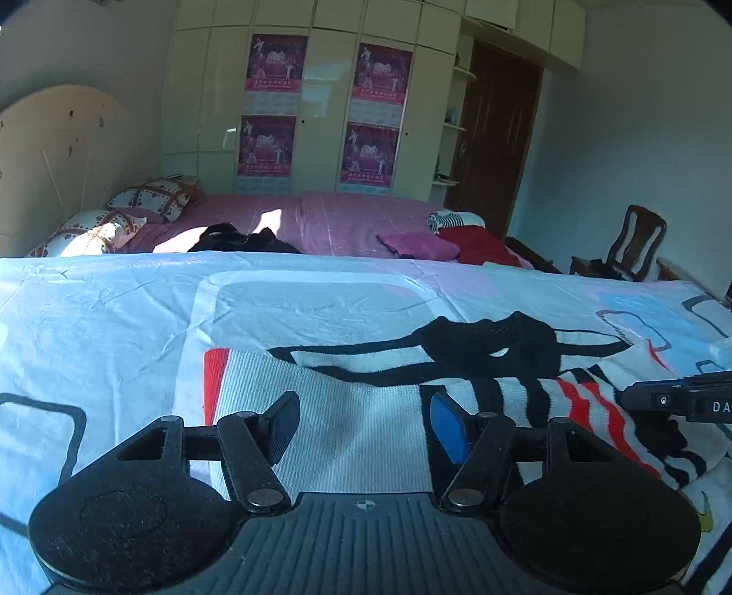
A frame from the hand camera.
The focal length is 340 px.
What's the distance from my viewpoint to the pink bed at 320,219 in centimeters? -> 137.0 cm
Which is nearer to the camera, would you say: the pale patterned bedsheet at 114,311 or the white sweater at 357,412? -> the white sweater
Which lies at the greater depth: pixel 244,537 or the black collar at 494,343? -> the black collar at 494,343
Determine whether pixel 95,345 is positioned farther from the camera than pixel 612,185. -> no
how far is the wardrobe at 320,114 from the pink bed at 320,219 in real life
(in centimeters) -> 125.2 cm
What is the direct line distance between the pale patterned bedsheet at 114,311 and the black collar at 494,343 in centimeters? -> 35.1 cm
